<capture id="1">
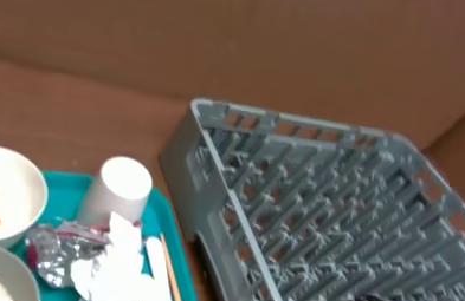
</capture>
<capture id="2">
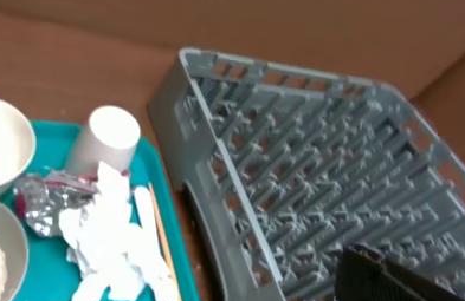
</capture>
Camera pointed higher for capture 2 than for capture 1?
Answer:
no
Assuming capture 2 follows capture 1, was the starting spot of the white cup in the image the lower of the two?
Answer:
yes
